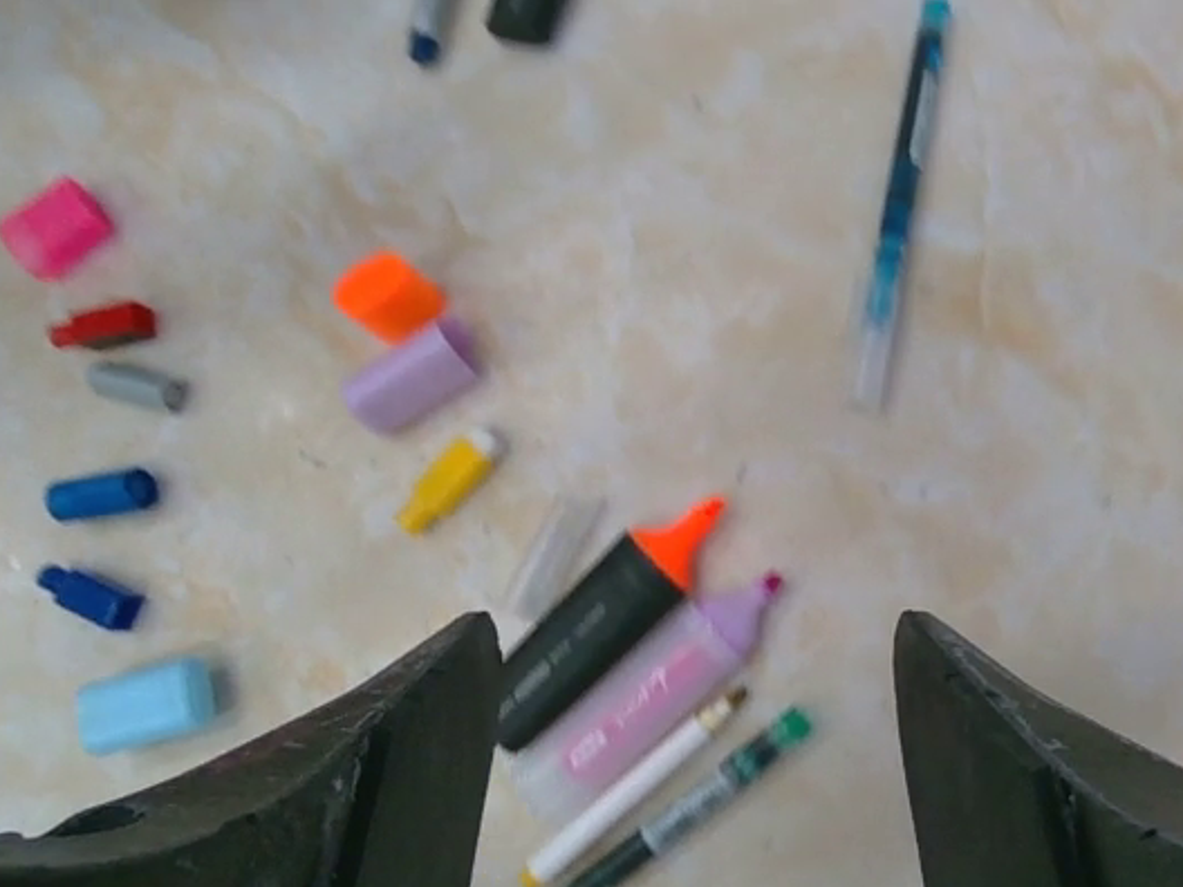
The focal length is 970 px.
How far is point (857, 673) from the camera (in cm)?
29.4
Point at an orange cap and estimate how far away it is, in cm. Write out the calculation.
Location: (390, 296)
Edges: (350, 267), (422, 323)
Size in the image = √((422 - 350)² + (323 - 267)²) = 91 px
Physical size ≈ 2.8 cm
Distance from the camera = focal length × physical size / size in the image = 970 × 2.8 / 91 = 29.8 cm
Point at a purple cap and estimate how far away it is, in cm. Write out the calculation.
Location: (424, 372)
Edges: (393, 347), (432, 408)
Size in the image = √((432 - 393)² + (408 - 347)²) = 72 px
Physical size ≈ 2.3 cm
Distance from the camera = focal length × physical size / size in the image = 970 × 2.3 / 72 = 31.0 cm
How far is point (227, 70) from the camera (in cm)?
35.6
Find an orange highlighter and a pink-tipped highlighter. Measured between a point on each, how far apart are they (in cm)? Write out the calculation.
Orange highlighter: at (635, 585), depth ≈ 29.0 cm
Pink-tipped highlighter: at (673, 670), depth ≈ 28.6 cm
Offset across the image ≈ 2.7 cm
Depth offset = 29.0 - 28.6 = 0.4 cm
Distance = √(offset across the image² + depth offset²) = √(2.7² + 0.4²) = 2.7 cm
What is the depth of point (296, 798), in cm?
8.0
